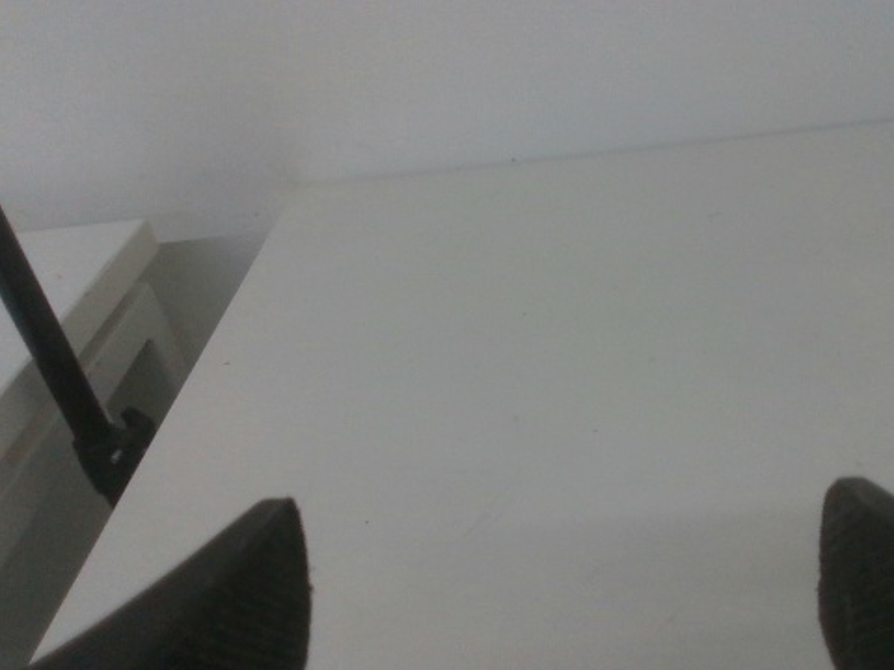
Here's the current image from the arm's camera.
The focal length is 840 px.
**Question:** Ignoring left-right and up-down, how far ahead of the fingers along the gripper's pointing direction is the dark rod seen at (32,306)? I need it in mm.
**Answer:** about 319 millimeters

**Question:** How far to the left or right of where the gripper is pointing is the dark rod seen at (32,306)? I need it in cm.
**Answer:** left 27.0 centimeters

